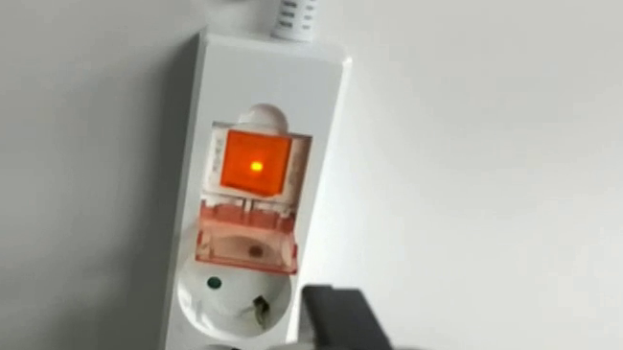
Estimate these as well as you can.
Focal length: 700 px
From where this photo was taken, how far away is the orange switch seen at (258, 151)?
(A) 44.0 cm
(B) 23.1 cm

(B)

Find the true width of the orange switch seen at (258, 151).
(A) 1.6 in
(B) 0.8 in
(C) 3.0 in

(B)

